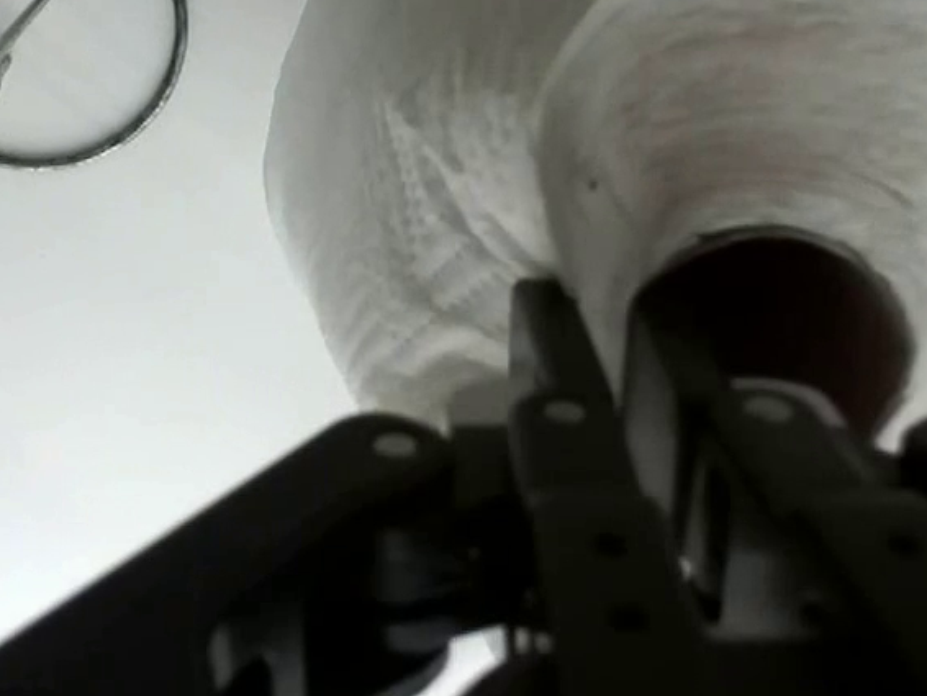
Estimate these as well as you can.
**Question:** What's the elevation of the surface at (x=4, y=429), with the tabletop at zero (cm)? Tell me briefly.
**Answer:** Relative to the tabletop, the height of the surface at (x=4, y=429) is 0.0 cm.

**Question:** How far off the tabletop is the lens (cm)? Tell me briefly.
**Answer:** The camera is 50.0 cm above the tabletop.

